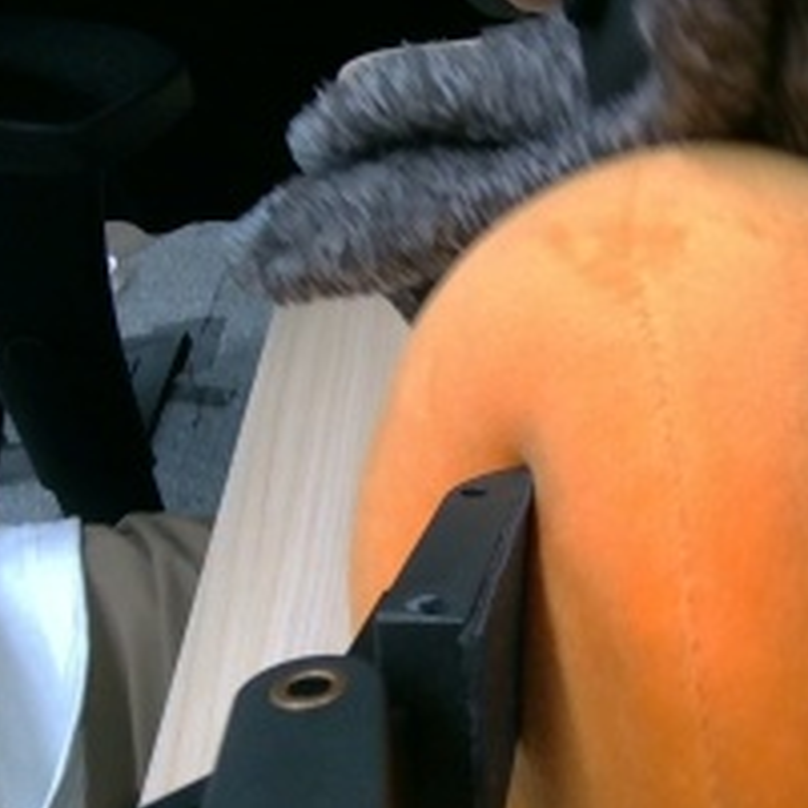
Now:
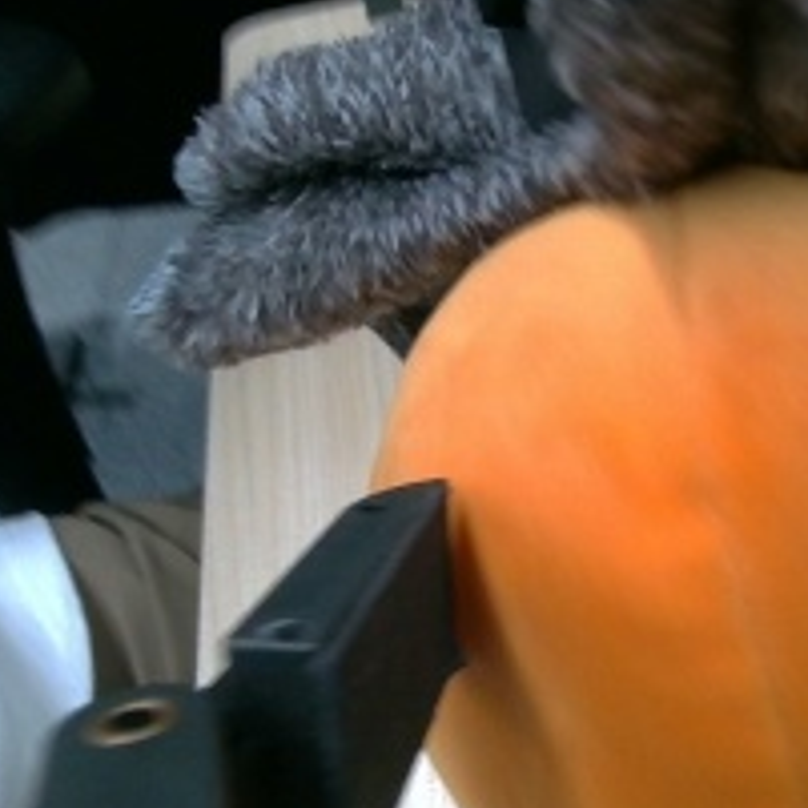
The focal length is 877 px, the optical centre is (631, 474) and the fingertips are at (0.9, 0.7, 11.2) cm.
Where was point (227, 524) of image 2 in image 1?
[232, 544]
